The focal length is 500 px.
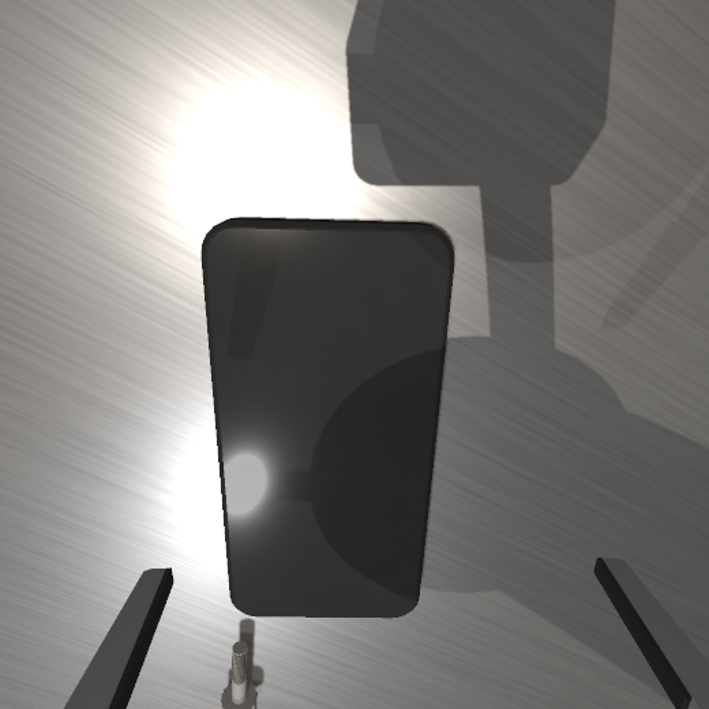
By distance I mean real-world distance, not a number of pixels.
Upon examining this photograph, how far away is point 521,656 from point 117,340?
0.646 feet

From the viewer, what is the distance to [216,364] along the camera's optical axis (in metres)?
0.14

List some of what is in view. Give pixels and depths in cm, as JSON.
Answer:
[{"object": "phone", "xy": [326, 408], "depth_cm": 15.0}, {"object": "bolt", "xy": [239, 694], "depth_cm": 19.4}]

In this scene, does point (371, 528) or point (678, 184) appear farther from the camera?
point (371, 528)

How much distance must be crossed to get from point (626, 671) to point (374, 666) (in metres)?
0.11

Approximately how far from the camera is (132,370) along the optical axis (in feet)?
0.50

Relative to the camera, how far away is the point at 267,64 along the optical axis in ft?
0.40

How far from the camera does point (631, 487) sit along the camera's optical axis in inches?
6.79

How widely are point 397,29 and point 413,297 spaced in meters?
0.07

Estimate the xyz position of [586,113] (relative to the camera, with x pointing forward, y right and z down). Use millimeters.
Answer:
(128, 60, -62)

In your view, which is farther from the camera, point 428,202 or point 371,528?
point 371,528

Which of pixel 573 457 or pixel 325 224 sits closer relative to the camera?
pixel 325 224

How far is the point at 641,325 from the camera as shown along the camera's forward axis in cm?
15.0

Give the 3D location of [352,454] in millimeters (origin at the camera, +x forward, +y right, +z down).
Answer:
(156, -1, 31)

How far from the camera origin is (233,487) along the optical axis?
6.29 inches

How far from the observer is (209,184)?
0.13 meters

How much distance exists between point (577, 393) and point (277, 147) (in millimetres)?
117

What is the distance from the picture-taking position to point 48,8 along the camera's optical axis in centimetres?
11.8
